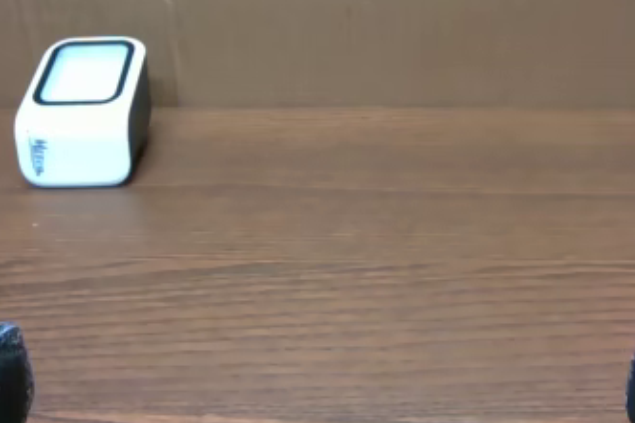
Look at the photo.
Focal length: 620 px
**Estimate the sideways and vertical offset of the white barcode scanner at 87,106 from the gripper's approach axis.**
19.2 cm to the left, then 11.5 cm down.

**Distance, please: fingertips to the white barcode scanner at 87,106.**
44.3 cm.

